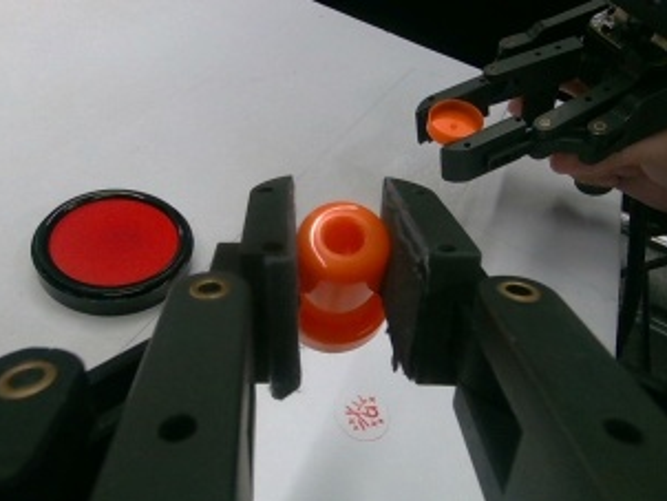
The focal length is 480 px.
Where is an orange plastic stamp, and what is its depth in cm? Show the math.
Position in the image: (341, 230)
Opposite edges: (342, 201), (346, 349)
Size in the image = √((346 - 342)² + (349 - 201)²) = 148 px
Physical size ≈ 3.2 cm
Distance from the camera = focal length × physical size / size in the image = 480 × 3.2 / 148 = 10.4 cm
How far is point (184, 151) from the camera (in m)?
0.291
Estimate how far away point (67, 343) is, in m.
0.191
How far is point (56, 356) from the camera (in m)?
0.061
